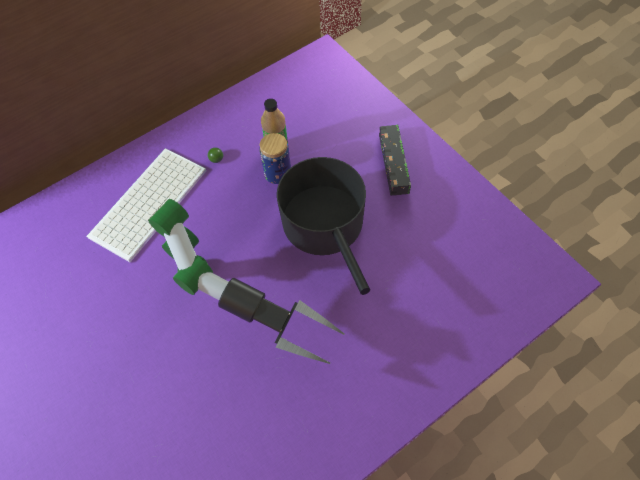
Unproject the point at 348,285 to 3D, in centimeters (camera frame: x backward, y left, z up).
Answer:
(-132.4, -6.4, -10.3)

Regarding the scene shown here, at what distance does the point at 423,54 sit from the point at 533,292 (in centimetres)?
163.8

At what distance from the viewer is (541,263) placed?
1337mm

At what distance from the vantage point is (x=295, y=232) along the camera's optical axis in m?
1.305

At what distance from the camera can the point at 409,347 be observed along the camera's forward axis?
1.249 m

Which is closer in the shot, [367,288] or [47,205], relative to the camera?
[367,288]

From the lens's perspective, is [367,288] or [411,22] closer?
[367,288]

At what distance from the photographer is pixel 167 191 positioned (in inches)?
56.84

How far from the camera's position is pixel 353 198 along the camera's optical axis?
4.694ft

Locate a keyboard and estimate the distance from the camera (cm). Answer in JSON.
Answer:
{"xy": [142, 203], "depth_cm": 142.9}

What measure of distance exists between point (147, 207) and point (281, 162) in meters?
0.345

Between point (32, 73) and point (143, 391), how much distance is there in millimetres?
733

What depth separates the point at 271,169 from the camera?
4.615 feet

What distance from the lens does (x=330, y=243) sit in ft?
4.313

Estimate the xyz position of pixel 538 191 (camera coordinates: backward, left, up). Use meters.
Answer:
(-2.264, -0.842, 0.187)

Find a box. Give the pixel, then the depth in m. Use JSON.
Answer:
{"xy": [394, 160], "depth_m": 1.443}

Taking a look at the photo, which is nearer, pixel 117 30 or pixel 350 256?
pixel 350 256

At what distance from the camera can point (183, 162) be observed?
148.6 cm

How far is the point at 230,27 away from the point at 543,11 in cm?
183.3
